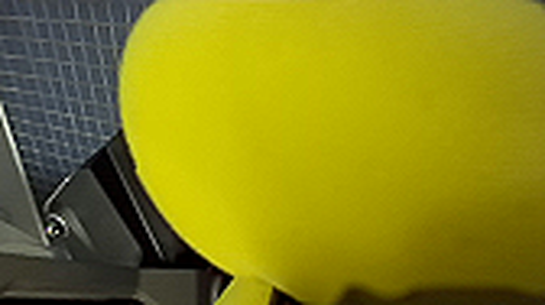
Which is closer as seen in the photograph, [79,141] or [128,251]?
[128,251]

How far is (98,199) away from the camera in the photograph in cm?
50.6

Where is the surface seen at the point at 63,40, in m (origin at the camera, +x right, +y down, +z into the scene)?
(-0.536, -0.305, 0.748)

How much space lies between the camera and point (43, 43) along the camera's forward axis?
774 millimetres

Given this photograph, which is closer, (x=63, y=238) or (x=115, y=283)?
(x=115, y=283)

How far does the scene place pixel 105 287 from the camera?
11.91 inches

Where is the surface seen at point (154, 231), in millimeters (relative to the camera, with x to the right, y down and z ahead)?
(-194, 135, 495)

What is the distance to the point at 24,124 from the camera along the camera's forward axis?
0.943m

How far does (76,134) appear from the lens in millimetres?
877

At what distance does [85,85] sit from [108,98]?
3.17 inches

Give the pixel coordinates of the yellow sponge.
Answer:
(348, 141)

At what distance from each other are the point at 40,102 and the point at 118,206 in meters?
0.623

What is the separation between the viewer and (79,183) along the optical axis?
51.6cm

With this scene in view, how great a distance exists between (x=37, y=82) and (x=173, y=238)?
0.735 m

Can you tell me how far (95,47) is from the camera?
718 millimetres

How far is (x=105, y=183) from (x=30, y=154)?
0.736 m

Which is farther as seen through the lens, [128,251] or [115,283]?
[128,251]

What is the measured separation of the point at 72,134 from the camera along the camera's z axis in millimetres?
882
